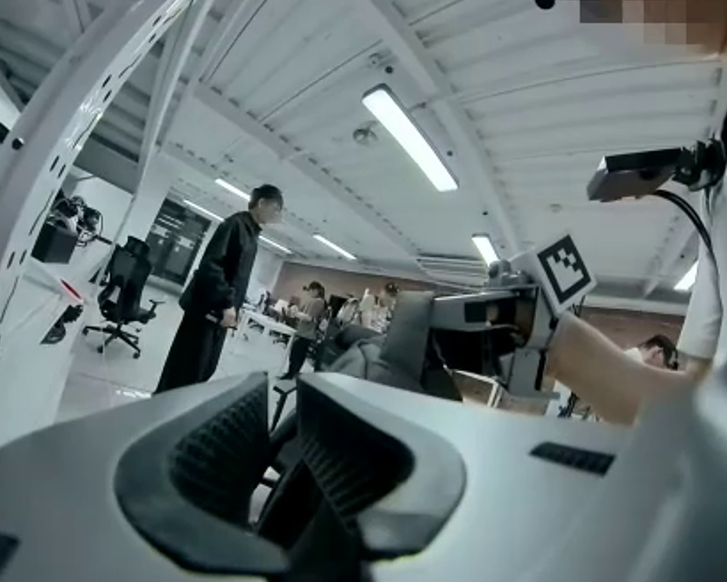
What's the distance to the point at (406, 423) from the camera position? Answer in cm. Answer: 7.3
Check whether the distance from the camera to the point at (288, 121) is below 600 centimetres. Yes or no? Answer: Yes
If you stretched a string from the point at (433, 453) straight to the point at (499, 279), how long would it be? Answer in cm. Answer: 25.4
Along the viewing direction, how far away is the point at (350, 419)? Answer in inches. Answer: 3.2
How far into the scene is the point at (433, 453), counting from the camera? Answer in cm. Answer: 6.3
